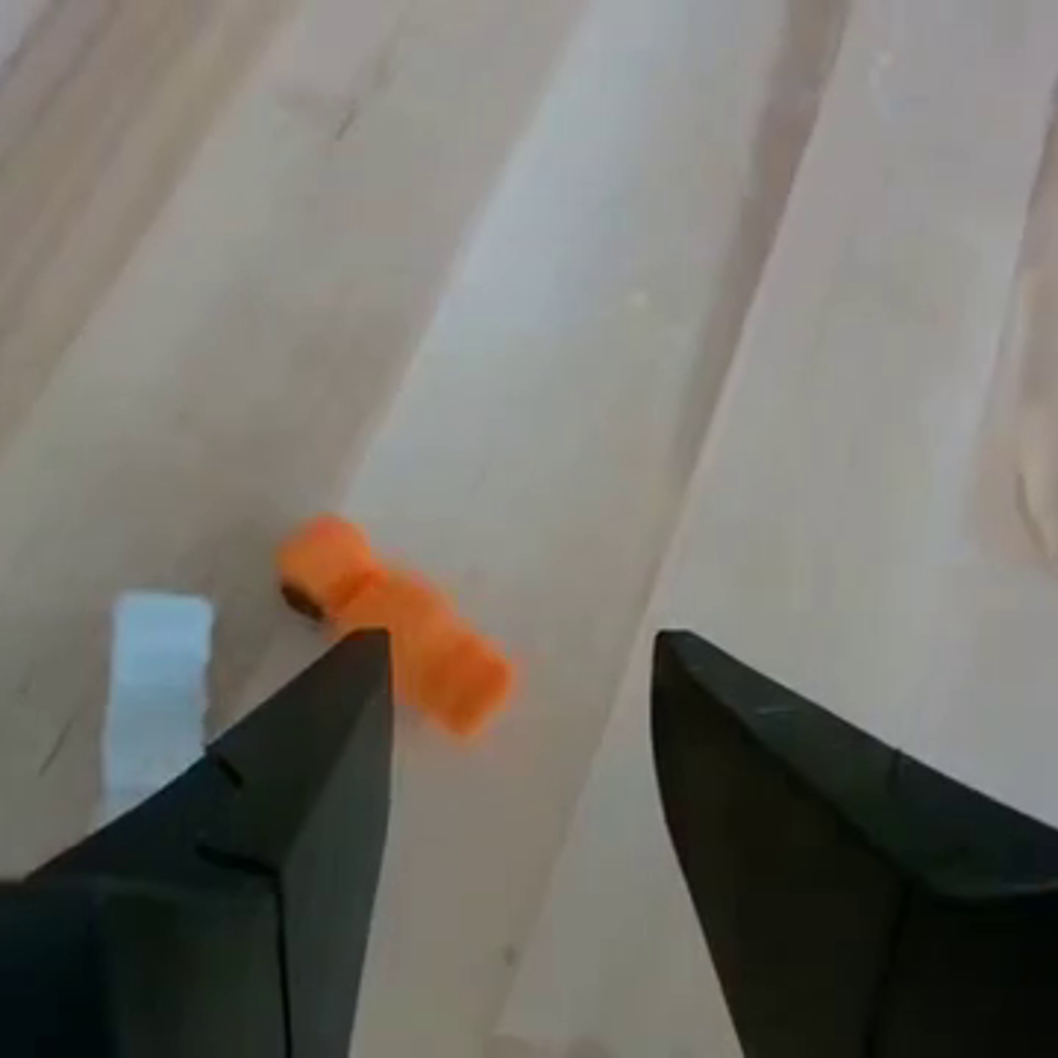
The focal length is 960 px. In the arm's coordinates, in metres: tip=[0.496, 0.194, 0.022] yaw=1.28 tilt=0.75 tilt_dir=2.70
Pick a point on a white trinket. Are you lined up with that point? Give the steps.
White trinket: pixel (148, 686)
Where the gripper would land if lowered vertically: (507, 721)
Error right in the picture ~ -0.044 m
Error up in the picture ~ -0.001 m
Picture right, in the arm's axes = (cos(yaw), sin(yaw)) = (cos(1.28), sin(1.28)) = (0.287, 0.958)
Picture up, in the arm's axes = (-sin(yaw), cos(yaw)) = (-0.958, 0.287)
Move = error right * picture right + error up * picture up = -0.044 * (0.287, 0.958) + (-0.001) * (-0.958, 0.287) = (-0.012, -0.042) m
New position = tip + move = (0.496, 0.194) + (-0.012, -0.042) = (0.484, 0.152) m
Length of the move = sqrt((-0.012)**2 + (-0.042)**2) = 0.044 m
Lined up (within 0.02 m)? 0.044 >= 0.02, so no
